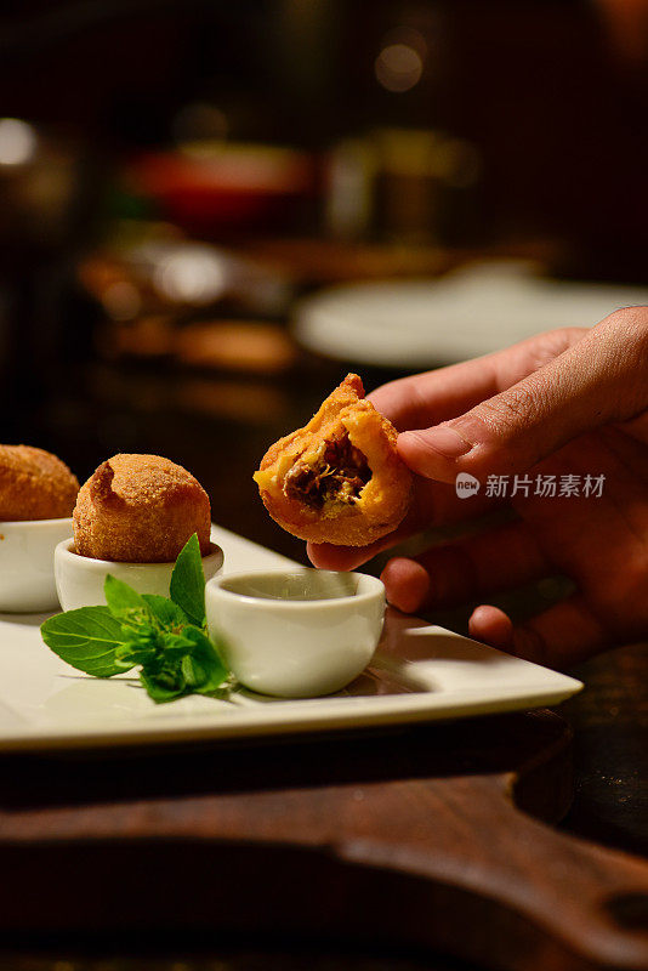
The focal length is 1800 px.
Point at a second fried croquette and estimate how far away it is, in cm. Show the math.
Pixel: (140, 511)
Edge pixels: (74, 517), (209, 504)
Size in pixels = √((209 − 74)² + (517 − 504)²) = 136 px
Physical size ≈ 4.9 cm
Depth = focal length × physical size ÷ size in pixels = 1800 × 4.9 ÷ 136 = 64.9 cm
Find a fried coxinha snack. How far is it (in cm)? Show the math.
Pixel: (337, 473)
Edge pixels: (308, 539), (362, 382)
Size in pixels = √((362 − 308)² + (539 − 382)²) = 166 px
Physical size ≈ 5.8 cm
Depth = focal length × physical size ÷ size in pixels = 1800 × 5.8 ÷ 166 = 62.9 cm
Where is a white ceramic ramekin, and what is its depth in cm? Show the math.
Pixel: (296, 628)
Edge pixels: (208, 625), (381, 630)
Size in pixels = √((381 − 208)² + (630 − 625)²) = 173 px
Physical size ≈ 5.7 cm
Depth = focal length × physical size ÷ size in pixels = 1800 × 5.7 ÷ 173 = 59.3 cm
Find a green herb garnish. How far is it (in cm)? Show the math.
Pixel: (147, 635)
Edge pixels: (43, 635), (208, 635)
Size in pixels = 208 − 43 = 165 px
Physical size ≈ 5.5 cm
Depth = focal length × physical size ÷ size in pixels = 1800 × 5.5 ÷ 165 = 60.0 cm
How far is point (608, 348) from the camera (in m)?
0.668
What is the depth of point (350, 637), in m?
0.586
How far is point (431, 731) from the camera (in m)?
0.569
